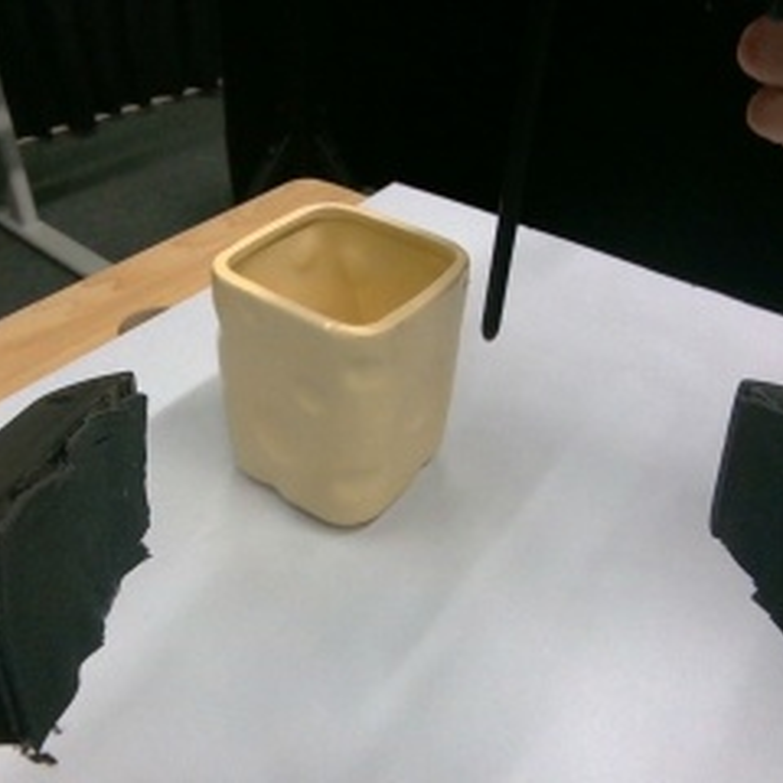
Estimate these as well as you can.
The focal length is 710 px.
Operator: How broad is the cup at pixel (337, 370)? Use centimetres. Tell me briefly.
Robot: The real-world width of the cup at pixel (337, 370) is close to 9.6 cm.
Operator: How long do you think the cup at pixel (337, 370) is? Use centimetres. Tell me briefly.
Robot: At its longest, the cup at pixel (337, 370) measures roughly 13.6 cm.
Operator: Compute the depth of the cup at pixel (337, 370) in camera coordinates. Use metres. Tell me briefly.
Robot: The cup at pixel (337, 370) is at a depth of 0.254 m.
